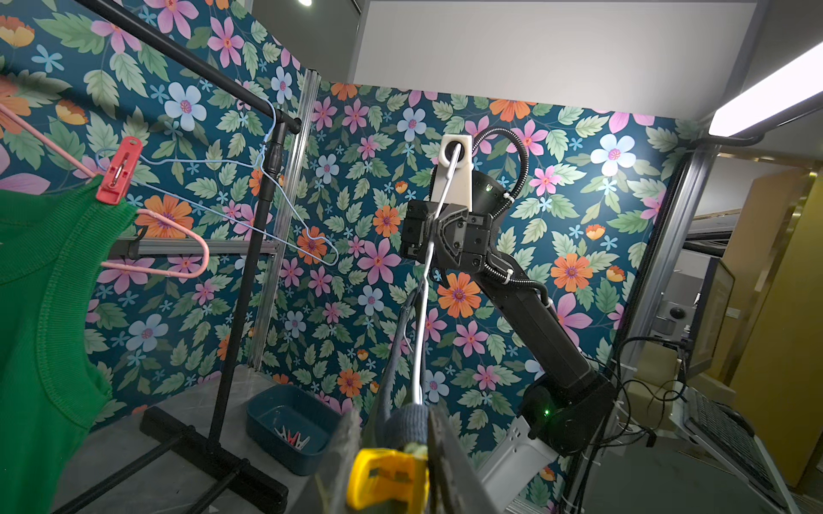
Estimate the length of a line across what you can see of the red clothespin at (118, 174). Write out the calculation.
Physical span ≈ 5.7 cm
Edge pixels: (107, 204), (134, 137)
Apparent span = √((134 − 107)² + (204 − 137)²) = 72 px
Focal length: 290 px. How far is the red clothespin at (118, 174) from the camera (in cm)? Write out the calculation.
Depth = focal length × physical span ÷ apparent span = 290 × 5.7 ÷ 72 = 23.0 cm
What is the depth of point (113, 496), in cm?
51.2
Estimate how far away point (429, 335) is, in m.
0.842
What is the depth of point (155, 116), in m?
0.583
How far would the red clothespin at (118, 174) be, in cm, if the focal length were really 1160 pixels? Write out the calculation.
Depth = focal length × physical span ÷ apparent span = 1160 × 5.7 ÷ 72 = 91.8 cm
